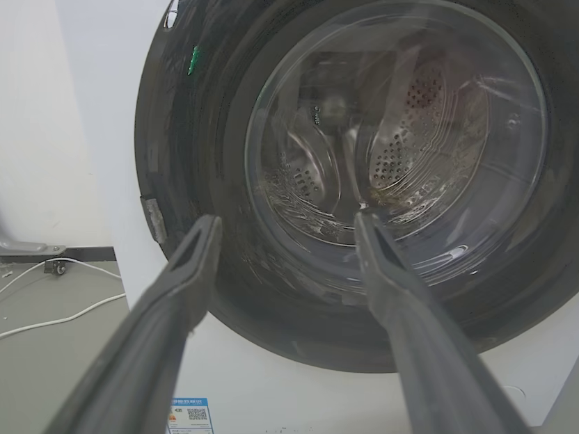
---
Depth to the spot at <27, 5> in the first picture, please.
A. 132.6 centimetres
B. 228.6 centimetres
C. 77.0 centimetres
C.

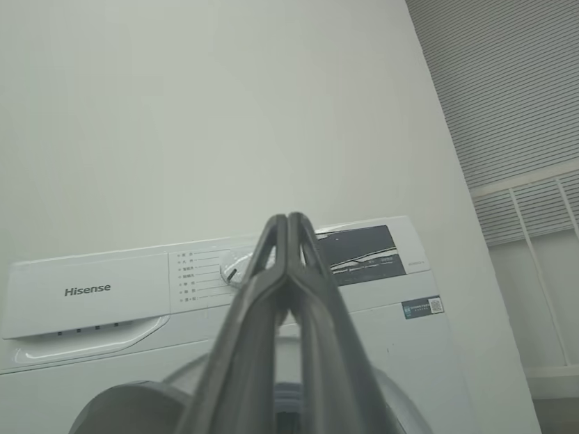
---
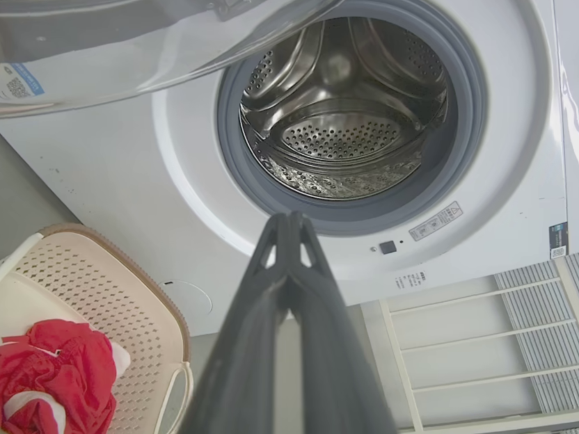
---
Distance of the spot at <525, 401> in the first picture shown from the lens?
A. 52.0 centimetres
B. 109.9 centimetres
A.

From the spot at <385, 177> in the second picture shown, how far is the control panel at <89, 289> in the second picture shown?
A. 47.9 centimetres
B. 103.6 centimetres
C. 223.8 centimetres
B.

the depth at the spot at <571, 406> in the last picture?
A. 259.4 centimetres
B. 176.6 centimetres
B.

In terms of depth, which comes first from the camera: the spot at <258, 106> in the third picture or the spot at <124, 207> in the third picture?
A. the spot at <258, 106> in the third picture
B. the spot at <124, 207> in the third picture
B.

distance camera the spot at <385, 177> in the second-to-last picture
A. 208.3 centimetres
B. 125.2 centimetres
B.

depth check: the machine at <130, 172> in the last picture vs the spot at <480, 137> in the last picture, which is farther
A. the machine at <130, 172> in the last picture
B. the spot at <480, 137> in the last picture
A.

